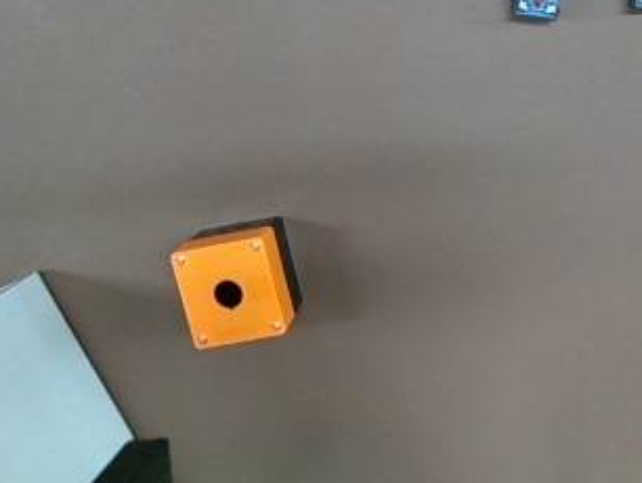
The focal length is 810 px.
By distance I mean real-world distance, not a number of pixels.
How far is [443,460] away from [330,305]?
0.17 m

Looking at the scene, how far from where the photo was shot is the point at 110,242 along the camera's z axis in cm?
70.6

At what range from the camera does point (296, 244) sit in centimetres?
67.7

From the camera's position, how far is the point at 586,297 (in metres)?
0.64

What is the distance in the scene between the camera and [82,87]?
67.2cm

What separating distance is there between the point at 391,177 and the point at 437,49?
0.11 meters

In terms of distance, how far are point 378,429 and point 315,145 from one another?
0.815 ft

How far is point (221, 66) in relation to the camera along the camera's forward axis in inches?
25.41

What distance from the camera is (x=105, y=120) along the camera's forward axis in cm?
67.7

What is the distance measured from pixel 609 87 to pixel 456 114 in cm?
12.1

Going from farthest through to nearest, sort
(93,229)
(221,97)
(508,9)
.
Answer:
(93,229) > (221,97) > (508,9)

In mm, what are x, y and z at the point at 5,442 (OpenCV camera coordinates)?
(-208, 132, 606)

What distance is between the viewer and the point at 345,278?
0.68 metres

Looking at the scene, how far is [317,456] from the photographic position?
730 millimetres

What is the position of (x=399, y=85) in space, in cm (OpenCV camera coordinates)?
(6.1, -12.1, 62.2)

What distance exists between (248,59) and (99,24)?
11.9 centimetres

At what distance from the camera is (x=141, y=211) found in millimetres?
693

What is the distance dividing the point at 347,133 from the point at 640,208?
241 mm

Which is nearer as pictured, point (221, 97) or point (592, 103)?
point (592, 103)

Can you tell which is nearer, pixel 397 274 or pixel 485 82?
pixel 485 82

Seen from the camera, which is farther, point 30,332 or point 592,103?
point 30,332

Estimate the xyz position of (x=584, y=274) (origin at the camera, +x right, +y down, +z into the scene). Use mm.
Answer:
(212, 27, 638)

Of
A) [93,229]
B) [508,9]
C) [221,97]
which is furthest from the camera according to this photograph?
[93,229]
